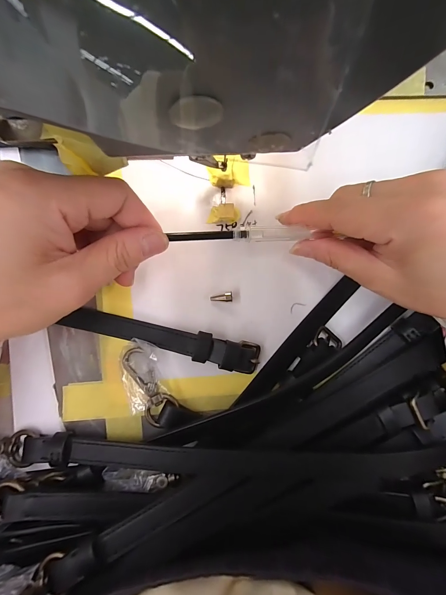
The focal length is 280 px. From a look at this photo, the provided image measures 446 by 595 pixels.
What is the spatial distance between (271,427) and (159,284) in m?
0.125

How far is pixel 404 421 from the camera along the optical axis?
0.180 meters

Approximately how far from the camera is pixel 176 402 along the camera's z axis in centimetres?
19.4

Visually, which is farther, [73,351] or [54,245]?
[73,351]

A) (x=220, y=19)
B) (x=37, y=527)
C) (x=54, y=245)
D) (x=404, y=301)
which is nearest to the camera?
(x=220, y=19)

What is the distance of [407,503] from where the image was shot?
0.174 metres

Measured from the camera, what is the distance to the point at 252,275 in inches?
8.09

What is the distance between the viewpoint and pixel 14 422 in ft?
0.630

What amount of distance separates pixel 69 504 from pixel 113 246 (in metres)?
0.160

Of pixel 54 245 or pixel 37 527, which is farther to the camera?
pixel 37 527

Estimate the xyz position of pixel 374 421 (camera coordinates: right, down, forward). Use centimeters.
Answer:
(9.6, 7.9, 17.9)

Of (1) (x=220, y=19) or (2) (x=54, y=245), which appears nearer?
(1) (x=220, y=19)

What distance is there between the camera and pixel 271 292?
207 mm

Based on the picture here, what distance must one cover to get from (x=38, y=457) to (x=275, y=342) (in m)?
0.172

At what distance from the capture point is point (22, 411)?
0.639 feet

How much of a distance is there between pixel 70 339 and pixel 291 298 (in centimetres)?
15.9

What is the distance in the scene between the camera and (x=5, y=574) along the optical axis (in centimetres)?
16.1

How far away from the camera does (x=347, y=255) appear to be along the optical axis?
0.529 ft

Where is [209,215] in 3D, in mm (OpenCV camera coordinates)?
(-10, -59, 205)

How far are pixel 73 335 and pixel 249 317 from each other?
12.5 centimetres

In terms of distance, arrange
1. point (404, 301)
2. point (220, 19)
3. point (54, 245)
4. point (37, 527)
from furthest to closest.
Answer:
point (37, 527), point (404, 301), point (54, 245), point (220, 19)

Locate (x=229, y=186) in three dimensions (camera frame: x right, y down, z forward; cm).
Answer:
(0.5, -8.0, 20.3)

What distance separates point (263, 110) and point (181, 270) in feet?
0.424
